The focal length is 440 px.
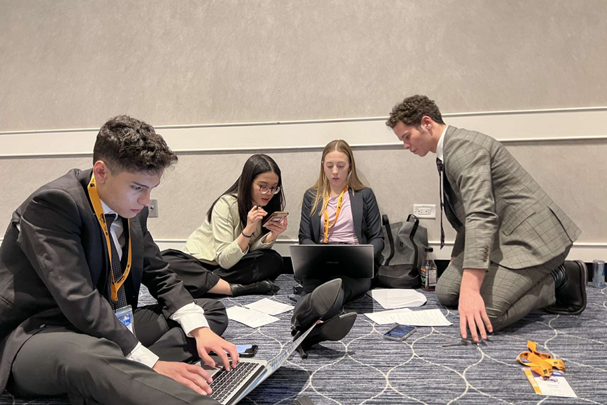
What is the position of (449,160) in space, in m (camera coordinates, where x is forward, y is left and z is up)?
(2.31, -0.76, 0.22)

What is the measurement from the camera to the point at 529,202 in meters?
2.32

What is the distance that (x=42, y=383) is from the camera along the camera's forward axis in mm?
1319

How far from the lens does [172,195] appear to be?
12.1 ft

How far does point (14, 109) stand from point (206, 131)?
1.79 metres

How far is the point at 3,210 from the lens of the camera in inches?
155

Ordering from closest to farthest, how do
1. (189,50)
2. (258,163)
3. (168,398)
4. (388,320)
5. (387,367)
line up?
(168,398), (387,367), (388,320), (258,163), (189,50)

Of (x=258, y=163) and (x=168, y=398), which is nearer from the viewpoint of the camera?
(x=168, y=398)

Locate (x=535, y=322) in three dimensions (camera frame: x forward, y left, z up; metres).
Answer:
(2.33, -1.22, -0.63)

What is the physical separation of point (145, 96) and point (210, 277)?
69.6 inches

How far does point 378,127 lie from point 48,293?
2514mm

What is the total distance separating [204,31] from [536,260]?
9.54 ft

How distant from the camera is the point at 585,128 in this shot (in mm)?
3076

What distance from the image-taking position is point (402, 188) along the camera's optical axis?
3365mm

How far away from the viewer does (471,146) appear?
2.29 metres

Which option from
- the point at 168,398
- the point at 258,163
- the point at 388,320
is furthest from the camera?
the point at 258,163

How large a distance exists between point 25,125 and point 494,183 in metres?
3.83

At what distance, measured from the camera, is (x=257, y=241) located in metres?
3.13

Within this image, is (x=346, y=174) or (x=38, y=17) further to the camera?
(x=38, y=17)

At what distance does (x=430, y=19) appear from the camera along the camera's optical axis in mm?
3246

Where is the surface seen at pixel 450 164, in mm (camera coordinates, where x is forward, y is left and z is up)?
(2312, -767, 199)

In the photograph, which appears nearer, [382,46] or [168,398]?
[168,398]

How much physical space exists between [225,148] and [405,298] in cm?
183
